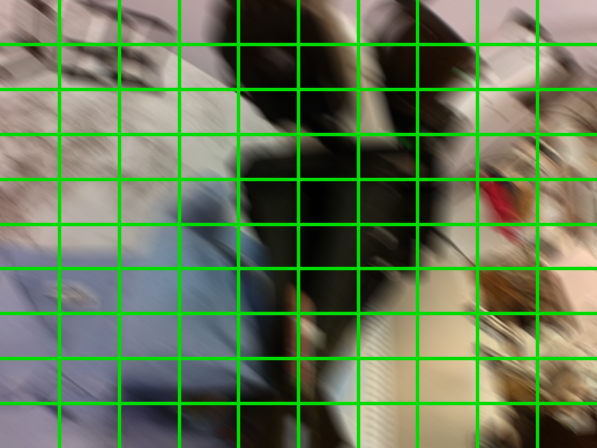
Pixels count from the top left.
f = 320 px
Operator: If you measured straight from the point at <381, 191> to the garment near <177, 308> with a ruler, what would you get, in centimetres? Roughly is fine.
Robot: Approx. 9 cm
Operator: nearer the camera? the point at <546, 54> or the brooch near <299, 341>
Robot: The brooch near <299, 341>
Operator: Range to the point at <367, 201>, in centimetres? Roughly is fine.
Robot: Approx. 12 cm
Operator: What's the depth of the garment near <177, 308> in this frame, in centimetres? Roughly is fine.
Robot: Approx. 11 cm
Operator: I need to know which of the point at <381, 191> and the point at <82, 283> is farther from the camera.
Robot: The point at <82, 283>
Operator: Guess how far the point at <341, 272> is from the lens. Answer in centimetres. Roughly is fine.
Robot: Approx. 11 cm
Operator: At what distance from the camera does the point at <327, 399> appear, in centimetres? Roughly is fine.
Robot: Approx. 7 cm
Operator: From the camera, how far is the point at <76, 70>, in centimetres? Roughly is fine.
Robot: Approx. 31 cm
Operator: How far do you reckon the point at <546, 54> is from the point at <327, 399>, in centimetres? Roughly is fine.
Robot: Approx. 39 cm
